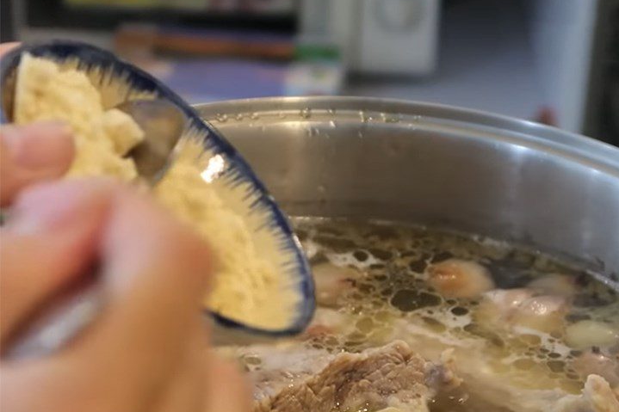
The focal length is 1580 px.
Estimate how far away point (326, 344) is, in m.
0.72
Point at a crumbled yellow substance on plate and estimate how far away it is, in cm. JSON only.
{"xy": [174, 188], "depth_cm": 47.7}
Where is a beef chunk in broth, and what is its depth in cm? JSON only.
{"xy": [352, 390], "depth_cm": 66.1}
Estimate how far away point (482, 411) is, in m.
0.68
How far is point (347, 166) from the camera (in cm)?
79.7
